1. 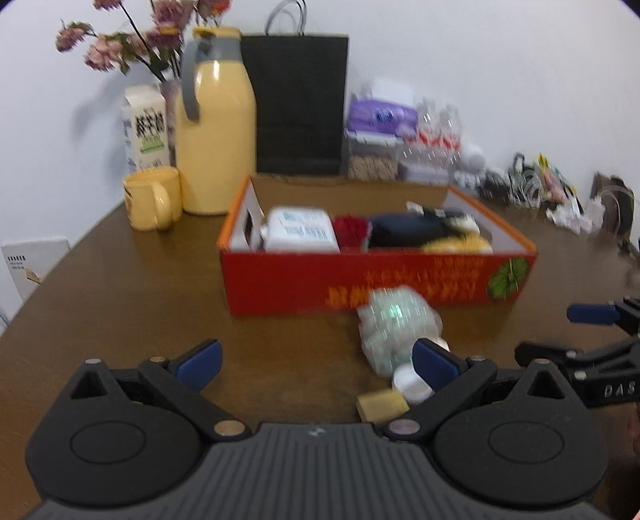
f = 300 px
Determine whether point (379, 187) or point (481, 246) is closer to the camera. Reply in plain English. Of point (379, 187) and point (481, 246), nearest the camera position is point (481, 246).
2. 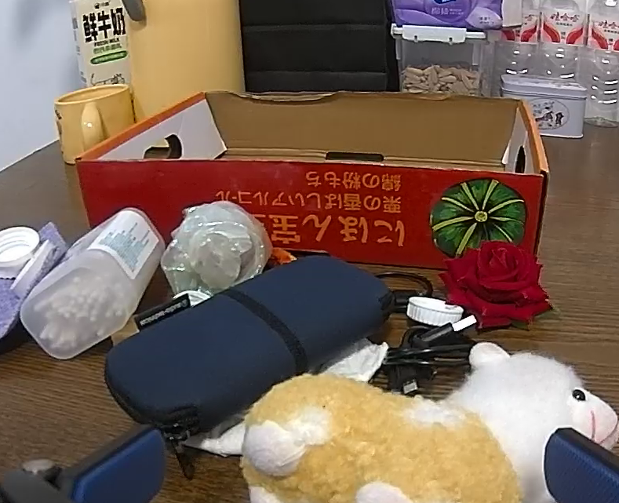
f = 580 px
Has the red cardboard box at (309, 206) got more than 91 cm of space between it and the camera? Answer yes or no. No.
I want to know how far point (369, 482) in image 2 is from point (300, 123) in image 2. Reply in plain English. Point (300, 123) in image 2 lies at a distance from point (369, 482) in image 2 of about 46.9 cm.
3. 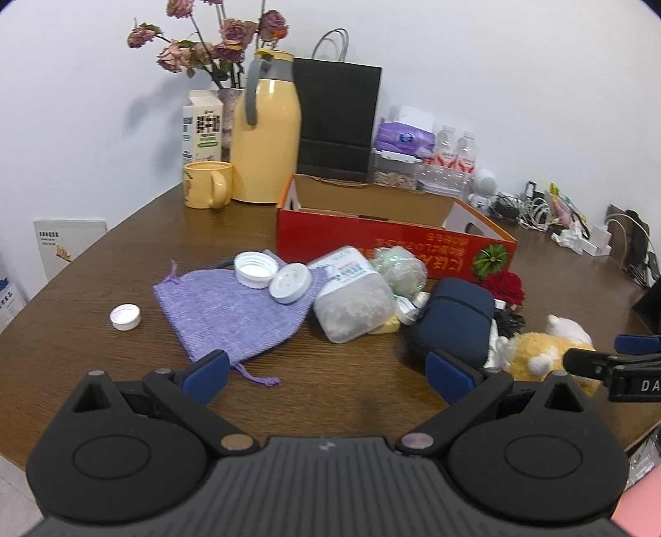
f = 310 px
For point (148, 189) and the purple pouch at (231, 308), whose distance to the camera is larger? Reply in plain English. Looking at point (148, 189) and the purple pouch at (231, 308), the one further back is point (148, 189).
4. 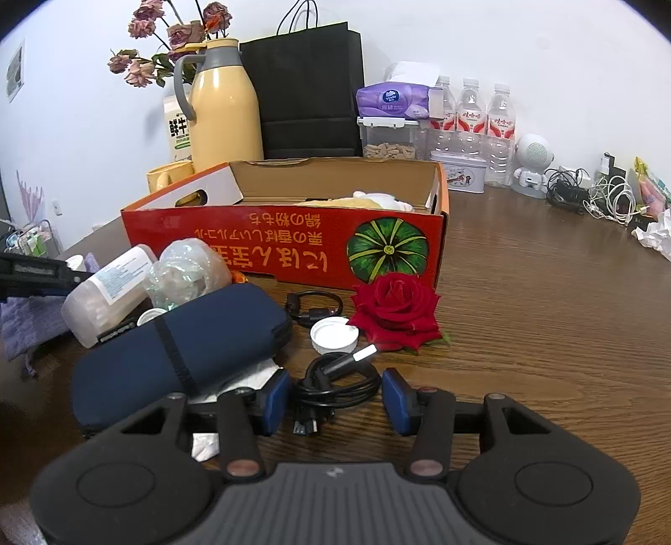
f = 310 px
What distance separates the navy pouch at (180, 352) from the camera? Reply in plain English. In camera coordinates, the navy pouch at (180, 352) has a depth of 14.3 cm.
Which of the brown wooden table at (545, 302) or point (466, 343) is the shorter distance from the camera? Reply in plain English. Of the brown wooden table at (545, 302) and point (466, 343), the lower depth value goes to point (466, 343).
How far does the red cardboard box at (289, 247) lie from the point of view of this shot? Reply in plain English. The red cardboard box at (289, 247) is at a depth of 23.8 cm.
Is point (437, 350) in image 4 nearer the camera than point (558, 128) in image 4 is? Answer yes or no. Yes.
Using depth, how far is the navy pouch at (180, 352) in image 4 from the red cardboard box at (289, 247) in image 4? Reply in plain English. The segment joining the navy pouch at (180, 352) in image 4 and the red cardboard box at (289, 247) in image 4 has a length of 12.4 cm.
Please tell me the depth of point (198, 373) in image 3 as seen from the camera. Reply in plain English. Point (198, 373) in image 3 appears at a camera distance of 10.4 cm.
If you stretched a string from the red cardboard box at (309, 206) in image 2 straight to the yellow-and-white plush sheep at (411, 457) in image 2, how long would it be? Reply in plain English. Measured in 3D, the distance from the red cardboard box at (309, 206) in image 2 to the yellow-and-white plush sheep at (411, 457) in image 2 is 23.1 cm.
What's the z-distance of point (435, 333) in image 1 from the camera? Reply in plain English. The distance between the lens and point (435, 333) in image 1 is 20.5 cm.
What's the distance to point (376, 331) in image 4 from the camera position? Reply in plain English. Point (376, 331) in image 4 sits 18.2 cm from the camera.
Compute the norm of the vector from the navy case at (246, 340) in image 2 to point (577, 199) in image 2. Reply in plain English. The navy case at (246, 340) in image 2 and point (577, 199) in image 2 are 35.1 cm apart.
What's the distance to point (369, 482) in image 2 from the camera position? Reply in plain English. Point (369, 482) in image 2 sits 15.7 cm from the camera.
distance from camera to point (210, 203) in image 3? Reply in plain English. Point (210, 203) in image 3 sits 51.6 cm from the camera.
